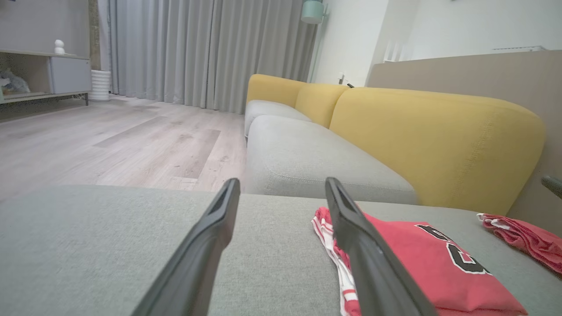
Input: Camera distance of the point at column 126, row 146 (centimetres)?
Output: 140.2 cm.
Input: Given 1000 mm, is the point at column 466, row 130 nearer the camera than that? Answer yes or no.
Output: Yes.
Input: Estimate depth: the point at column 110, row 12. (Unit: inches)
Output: 107.9 in.
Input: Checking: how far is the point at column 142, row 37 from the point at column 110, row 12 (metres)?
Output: 0.471 m.
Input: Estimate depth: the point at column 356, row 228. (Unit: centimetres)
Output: 7.5 cm.
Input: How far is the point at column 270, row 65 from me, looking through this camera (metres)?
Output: 3.317 m.
